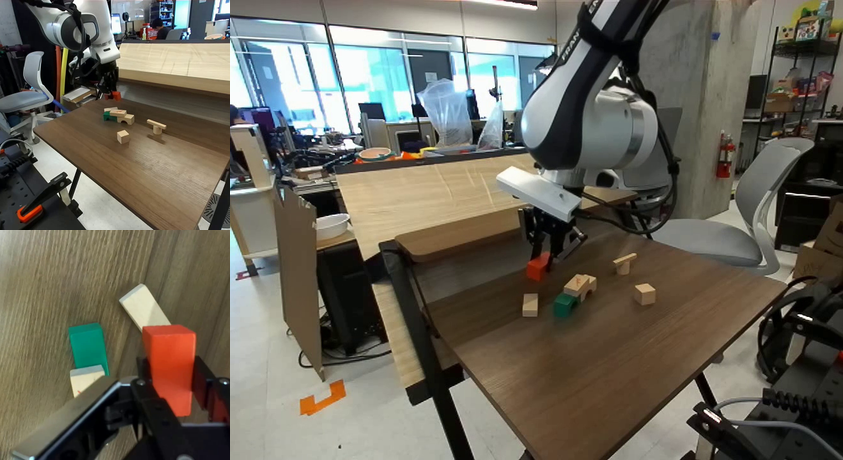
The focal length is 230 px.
<question>The surface at (x=132, y=317) from the surface at (x=52, y=341), distance in mm? A rough figure will do. Answer in JSON.</question>
<answer>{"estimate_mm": 81}</answer>
<question>Give the depth of the loose pale block at (x=144, y=305) relative to the camera. I need it in mm. A rough figure will do. Answer in JSON.</question>
<answer>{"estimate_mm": 225}</answer>
<question>please estimate depth for the surface at (x=137, y=297)
I need it in mm. A rough figure will do. Answer in JSON.</question>
<answer>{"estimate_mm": 222}</answer>
<question>What's the distance to the green block at (x=88, y=346) from the camera position in mm? A rough figure will do. Answer in JSON.</question>
<answer>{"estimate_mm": 209}</answer>
<question>Does the surface at (x=36, y=296) or the orange block at (x=173, y=348) sit farther from the camera? Answer in JSON.</question>
<answer>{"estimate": "surface at (x=36, y=296)"}</answer>
